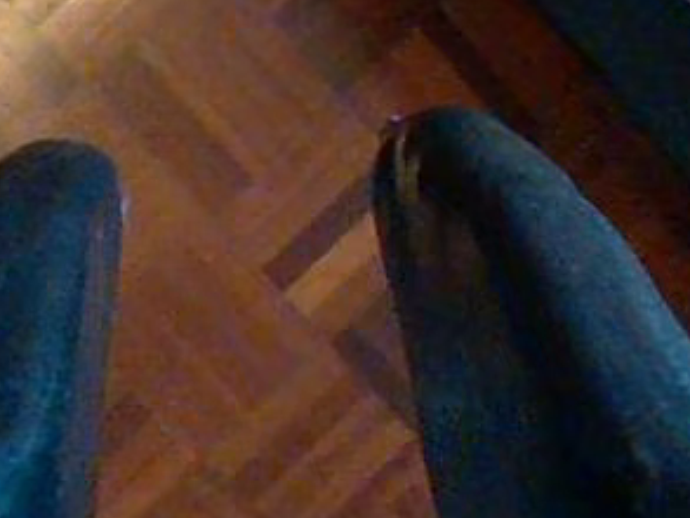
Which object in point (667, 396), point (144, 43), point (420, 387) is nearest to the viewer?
point (667, 396)

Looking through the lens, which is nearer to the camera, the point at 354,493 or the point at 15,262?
the point at 15,262

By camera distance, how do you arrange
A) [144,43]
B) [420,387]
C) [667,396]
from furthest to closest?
1. [144,43]
2. [420,387]
3. [667,396]

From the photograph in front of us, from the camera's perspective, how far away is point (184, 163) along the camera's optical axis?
0.65m

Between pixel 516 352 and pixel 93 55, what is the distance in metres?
0.61

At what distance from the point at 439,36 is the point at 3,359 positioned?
2.103ft

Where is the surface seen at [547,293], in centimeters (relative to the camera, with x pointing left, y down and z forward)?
(-1.4, 0.2, 6.8)

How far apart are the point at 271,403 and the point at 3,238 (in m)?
0.63

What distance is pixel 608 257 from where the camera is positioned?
7.1cm

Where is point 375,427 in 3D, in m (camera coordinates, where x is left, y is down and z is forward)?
(-0.020, 0.124, 0.702)

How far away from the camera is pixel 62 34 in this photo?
617 mm

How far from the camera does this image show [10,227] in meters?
0.07

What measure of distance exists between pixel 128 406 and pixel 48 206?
24.05 inches

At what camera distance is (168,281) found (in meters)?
0.66

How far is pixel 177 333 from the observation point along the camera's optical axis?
2.186ft

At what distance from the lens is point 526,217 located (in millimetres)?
74

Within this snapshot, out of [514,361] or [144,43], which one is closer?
[514,361]

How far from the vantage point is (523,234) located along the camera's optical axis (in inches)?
2.86

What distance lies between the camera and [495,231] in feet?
0.24

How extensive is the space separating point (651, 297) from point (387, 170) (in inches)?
1.41

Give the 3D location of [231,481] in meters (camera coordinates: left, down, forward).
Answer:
(0.085, 0.164, 0.687)

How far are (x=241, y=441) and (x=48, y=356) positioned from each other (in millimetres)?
640
